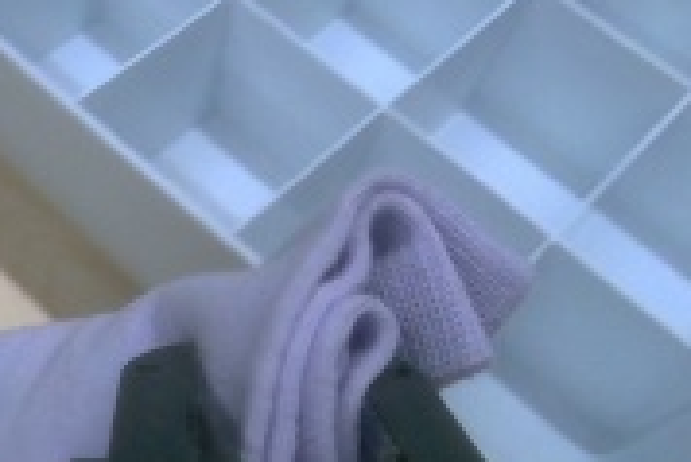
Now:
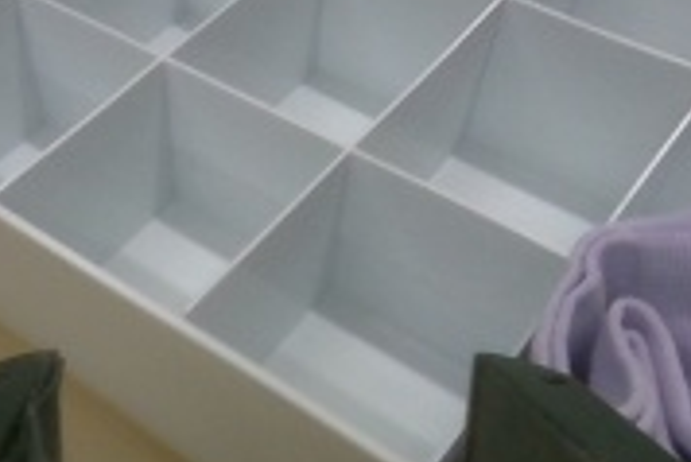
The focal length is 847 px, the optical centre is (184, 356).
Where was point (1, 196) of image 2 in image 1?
[84, 101]
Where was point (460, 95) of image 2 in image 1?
[480, 62]
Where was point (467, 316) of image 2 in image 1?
hidden
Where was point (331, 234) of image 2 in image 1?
[354, 174]
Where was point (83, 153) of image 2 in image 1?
[154, 70]
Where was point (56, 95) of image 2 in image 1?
out of view
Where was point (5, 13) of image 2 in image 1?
out of view
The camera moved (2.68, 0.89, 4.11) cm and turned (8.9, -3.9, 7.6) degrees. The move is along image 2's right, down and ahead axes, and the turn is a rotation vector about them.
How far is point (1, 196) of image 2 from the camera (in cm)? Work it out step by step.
Same point in image 1: (84, 101)
Lens distortion: small
Without the rotation = (84, 101) rotated by (-8.9, 3.9, -7.6) degrees = (121, 251)
Parallax in x = 121 - 1 = 120 px
Pixels from centre = 121 - 184 = -63 px
Depth = (focal length · move right - pixels from centre · move ahead) / parallax = (847 · 2.68 - (-63) · 4.11) / 120 = (2269.96 - (-258.93)) / 120 = 2528.89 / 120 = 21.1 cm
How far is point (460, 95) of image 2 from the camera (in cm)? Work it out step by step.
Same point in image 1: (480, 62)
Lens distortion: small
Without the rotation = (480, 62) rotated by (-8.9, 3.9, -7.6) degrees = (499, 158)
Parallax in y = 158 - 95 = 63 px
Pixels from centre = 158 - 356 = -198 px
Depth = (focal length · move down - pixels from centre · move ahead) / parallax = (847 · 0.89 - (-198) · 4.11) / 63 = (753.83 - (-813.78)) / 63 = 1567.61 / 63 = 24.9 cm
